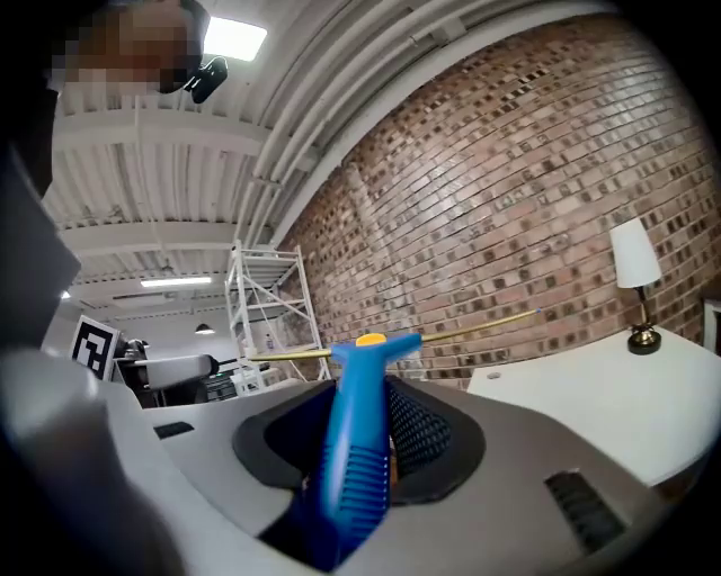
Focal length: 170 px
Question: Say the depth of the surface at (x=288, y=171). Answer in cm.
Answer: 129.2

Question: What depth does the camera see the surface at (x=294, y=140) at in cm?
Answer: 103.4

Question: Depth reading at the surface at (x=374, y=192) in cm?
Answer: 100.2

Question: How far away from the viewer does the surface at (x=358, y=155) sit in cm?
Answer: 107.0

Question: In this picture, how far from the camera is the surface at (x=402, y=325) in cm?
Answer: 92.5

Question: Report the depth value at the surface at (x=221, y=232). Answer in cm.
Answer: 196.5

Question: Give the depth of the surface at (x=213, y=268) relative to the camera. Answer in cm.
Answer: 283.2

